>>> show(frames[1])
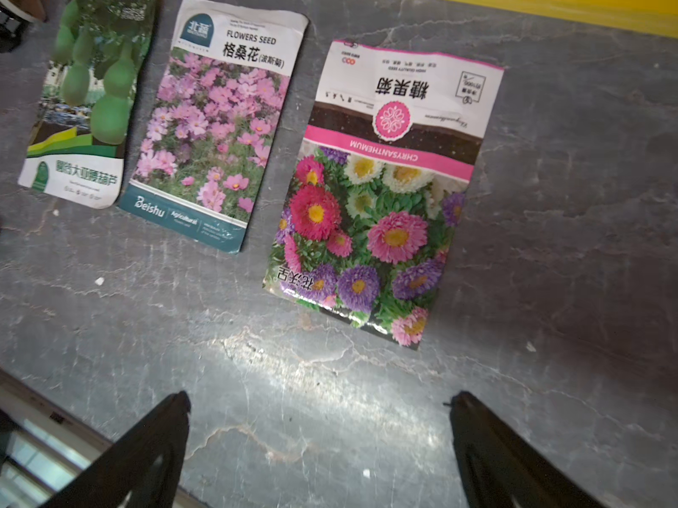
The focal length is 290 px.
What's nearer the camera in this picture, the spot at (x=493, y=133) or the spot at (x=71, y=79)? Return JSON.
{"value": "spot at (x=493, y=133)"}

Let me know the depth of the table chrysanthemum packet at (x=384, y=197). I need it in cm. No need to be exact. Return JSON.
{"value_cm": 19}

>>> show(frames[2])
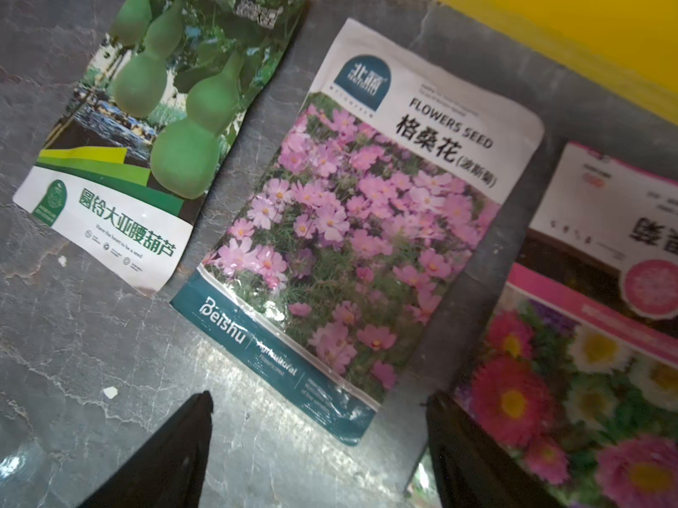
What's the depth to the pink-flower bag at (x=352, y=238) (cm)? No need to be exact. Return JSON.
{"value_cm": 14}

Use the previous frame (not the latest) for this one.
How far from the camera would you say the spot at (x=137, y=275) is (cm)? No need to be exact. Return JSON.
{"value_cm": 22}

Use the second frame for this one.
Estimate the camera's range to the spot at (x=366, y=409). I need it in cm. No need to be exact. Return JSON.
{"value_cm": 14}

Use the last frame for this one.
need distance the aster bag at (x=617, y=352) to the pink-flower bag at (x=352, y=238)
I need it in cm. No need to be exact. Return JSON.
{"value_cm": 12}

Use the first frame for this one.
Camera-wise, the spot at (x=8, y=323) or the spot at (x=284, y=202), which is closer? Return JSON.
{"value": "spot at (x=284, y=202)"}

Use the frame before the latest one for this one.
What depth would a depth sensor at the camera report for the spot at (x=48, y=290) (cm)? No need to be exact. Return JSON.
{"value_cm": 24}

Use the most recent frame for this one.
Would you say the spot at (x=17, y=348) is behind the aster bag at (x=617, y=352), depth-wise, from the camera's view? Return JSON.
{"value": true}

